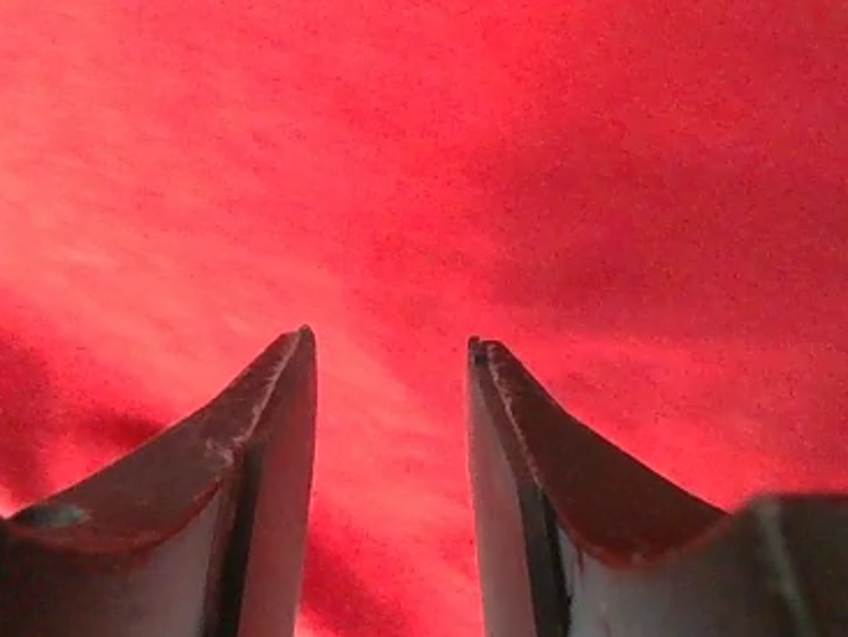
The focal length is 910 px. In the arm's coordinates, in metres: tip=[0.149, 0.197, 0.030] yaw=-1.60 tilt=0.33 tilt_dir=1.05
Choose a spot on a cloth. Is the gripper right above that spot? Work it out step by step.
Cloth: pixel (670, 47)
Spot straight below the gripper: (414, 295)
Gap right in the picture ≈ 0.033 m
Gap up in the picture ≈ 0.056 m
Picture right, in the arm's axes = (cos(yaw), sin(yaw)) = (cos(-1.60), sin(-1.60)) = (-0.029, -1.000)
Picture up, in the arm's axes = (-sin(yaw), cos(yaw)) = (1.000, -0.029)
Move = gap right × picture right + gap up × picture up = 0.033 × (-0.029, -1.000) + 0.056 × (1.000, -0.029) = (0.055, -0.035) m
Target = tip + move = (0.149, 0.197) + (0.055, -0.035) = (0.204, 0.162) m
Distance to move = √(0.055² + (-0.035)²) = 0.065 m
Lined up (within 0.02 m)? 0.065 ≥ 0.02, so no
